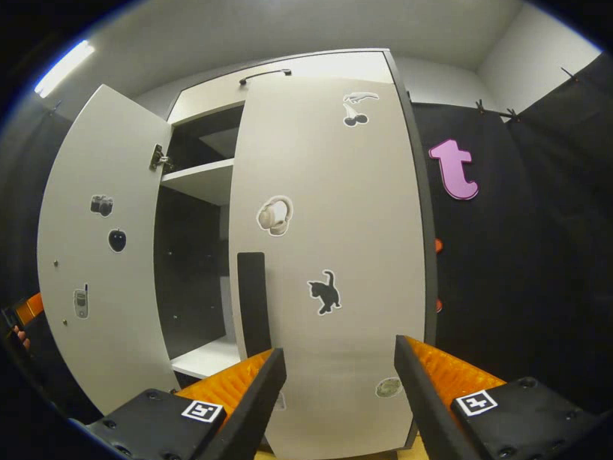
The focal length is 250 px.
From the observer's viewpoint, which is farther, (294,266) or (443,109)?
(443,109)

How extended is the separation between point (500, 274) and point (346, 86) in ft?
2.73

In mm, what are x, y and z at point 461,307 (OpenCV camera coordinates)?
(525, 297, 654)

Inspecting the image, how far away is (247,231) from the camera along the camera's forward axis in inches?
14.04

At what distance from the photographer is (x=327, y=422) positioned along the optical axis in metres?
0.28

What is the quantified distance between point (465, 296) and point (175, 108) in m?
1.09

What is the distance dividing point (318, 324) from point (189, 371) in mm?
337

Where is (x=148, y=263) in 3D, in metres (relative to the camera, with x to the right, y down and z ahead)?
(-0.328, 0.071, 0.410)

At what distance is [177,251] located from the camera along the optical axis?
0.52 m

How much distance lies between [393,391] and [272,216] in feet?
1.19

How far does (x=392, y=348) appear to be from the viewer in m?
0.29

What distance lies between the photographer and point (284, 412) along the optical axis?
29.7cm

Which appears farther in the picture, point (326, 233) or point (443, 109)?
point (443, 109)

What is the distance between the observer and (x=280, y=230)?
1.134 ft

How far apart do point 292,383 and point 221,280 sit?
478 mm

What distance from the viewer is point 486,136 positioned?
75.0cm

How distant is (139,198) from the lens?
392 millimetres

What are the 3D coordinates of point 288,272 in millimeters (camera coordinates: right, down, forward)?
(-26, 68, 332)

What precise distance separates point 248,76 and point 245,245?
0.43 metres

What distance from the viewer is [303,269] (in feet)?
1.08

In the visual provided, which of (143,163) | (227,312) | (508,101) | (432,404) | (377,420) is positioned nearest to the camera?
(432,404)

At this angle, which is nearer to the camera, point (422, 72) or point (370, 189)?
point (370, 189)

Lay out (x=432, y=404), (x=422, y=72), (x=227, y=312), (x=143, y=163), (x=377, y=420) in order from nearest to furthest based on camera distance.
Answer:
(x=432, y=404)
(x=377, y=420)
(x=143, y=163)
(x=227, y=312)
(x=422, y=72)
